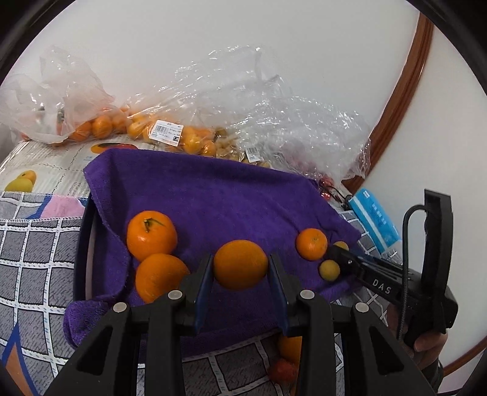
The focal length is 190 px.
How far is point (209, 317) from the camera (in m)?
0.13
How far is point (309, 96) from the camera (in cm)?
38.9
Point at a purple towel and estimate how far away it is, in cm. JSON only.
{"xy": [213, 198], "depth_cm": 23.4}
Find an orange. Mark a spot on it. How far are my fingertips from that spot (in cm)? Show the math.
Where the fingertips would meet: pixel (240, 260), depth ≈ 13.1 cm
Orange: pixel (240, 263), depth ≈ 10.4 cm
Ahead = object depth − fingertip depth = 10.4 − 13.1 = -2.7 cm
Right of the fingertips ≈ 0.0 cm
Down from the fingertips ≈ -0.5 cm
Total distance = √(ahead² + right² + down²) = √((-2.7)² + 0.0² + (-0.5)²) = 2.7 cm
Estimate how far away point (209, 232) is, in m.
0.19
